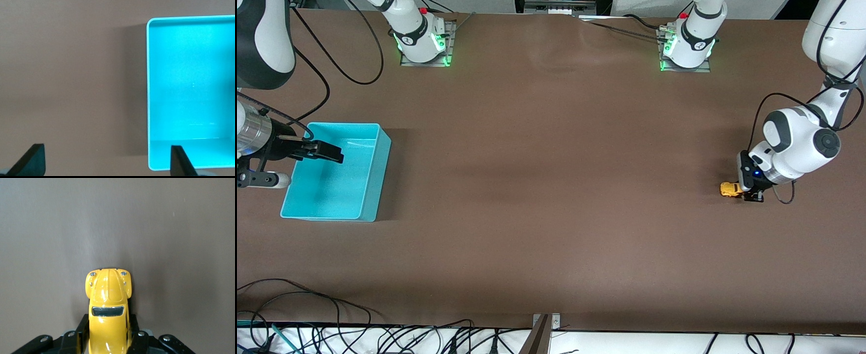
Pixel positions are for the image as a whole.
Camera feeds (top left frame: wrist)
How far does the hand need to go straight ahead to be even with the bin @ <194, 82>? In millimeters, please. 352 mm
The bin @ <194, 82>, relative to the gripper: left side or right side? right
